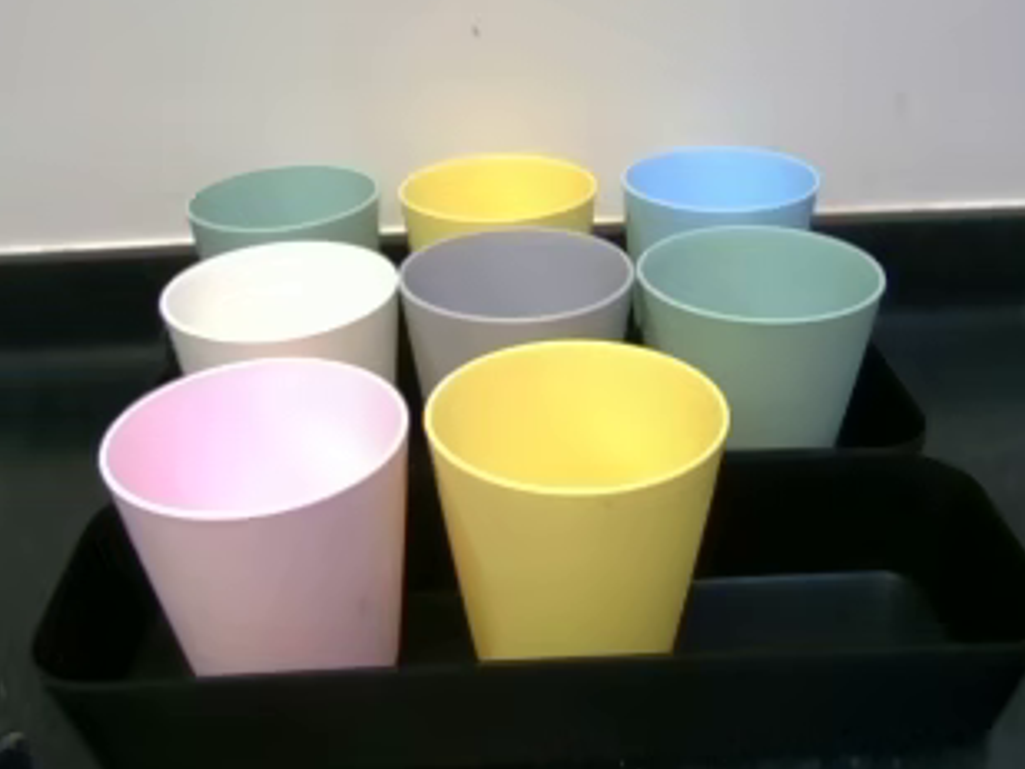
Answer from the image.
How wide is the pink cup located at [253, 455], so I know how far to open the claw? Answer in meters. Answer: 0.065 m
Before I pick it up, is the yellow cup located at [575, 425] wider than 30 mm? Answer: yes
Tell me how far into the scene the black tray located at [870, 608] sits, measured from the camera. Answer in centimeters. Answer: 32.7 cm
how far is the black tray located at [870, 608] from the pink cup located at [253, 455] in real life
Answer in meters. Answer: 0.190 m
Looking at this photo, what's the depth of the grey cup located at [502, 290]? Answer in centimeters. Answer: 37.0 cm
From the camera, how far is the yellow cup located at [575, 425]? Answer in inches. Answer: 11.8 in
